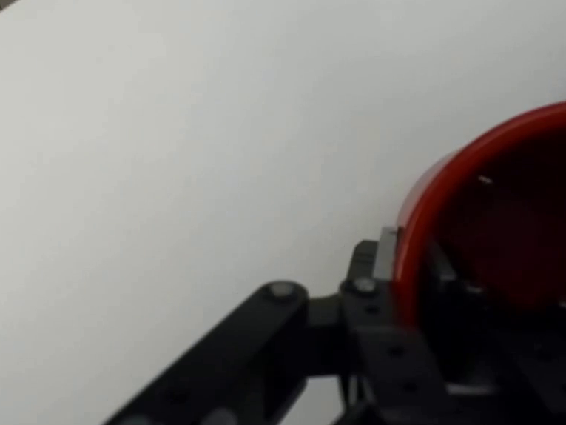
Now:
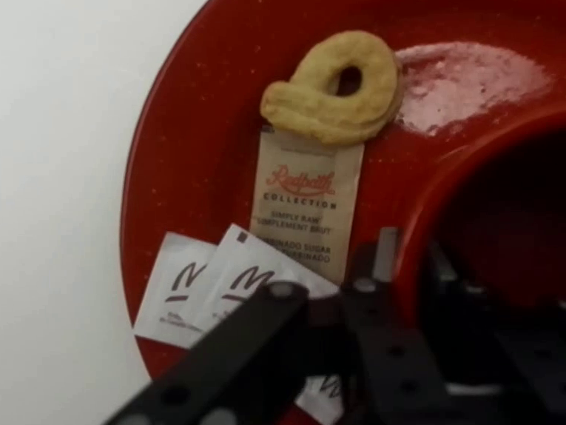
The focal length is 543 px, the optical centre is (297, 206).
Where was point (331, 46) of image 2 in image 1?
out of view
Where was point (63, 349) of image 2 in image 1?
hidden
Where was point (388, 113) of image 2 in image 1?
out of view
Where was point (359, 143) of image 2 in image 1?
out of view
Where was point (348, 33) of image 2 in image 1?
out of view
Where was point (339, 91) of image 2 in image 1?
out of view
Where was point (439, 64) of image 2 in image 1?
out of view
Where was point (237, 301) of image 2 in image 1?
out of view
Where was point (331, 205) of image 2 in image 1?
out of view
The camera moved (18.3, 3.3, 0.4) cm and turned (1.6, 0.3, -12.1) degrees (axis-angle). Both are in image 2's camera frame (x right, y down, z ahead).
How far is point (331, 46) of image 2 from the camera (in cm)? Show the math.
In image 1: out of view, so can't triangulate
Depth ≈ 20.1 cm
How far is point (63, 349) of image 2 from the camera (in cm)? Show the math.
In image 1: hidden, so can't triangulate
Depth ≈ 24.6 cm
